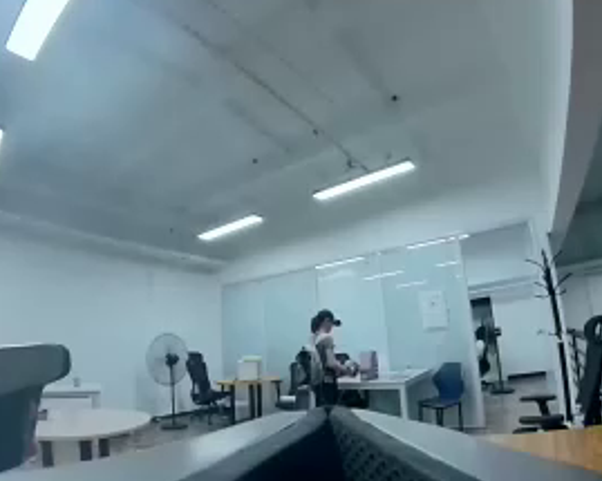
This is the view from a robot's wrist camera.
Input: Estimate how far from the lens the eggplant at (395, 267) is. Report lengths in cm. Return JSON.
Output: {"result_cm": null}
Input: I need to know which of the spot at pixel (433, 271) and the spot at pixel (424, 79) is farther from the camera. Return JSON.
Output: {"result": "spot at pixel (433, 271)"}
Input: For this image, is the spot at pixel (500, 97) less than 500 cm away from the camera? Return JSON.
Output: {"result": true}
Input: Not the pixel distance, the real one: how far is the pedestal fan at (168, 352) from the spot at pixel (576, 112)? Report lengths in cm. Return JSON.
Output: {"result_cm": 604}
